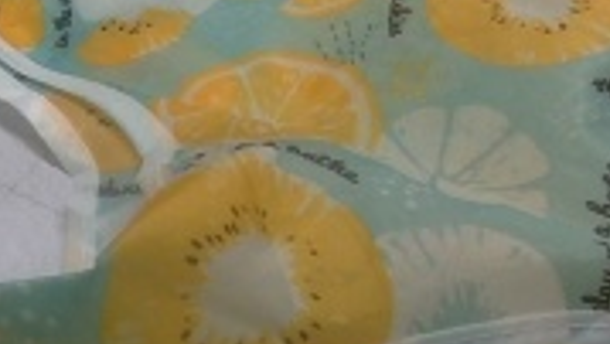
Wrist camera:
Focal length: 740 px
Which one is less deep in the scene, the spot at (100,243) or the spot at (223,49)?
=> spot at (100,243)
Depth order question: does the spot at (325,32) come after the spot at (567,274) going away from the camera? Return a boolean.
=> True
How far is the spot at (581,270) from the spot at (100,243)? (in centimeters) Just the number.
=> 9.4
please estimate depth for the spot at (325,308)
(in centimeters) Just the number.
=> 11.1
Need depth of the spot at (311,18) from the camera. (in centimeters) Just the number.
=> 20.2
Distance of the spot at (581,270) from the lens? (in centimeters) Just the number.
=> 13.6
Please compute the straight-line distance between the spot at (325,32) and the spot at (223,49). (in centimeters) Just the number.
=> 2.7
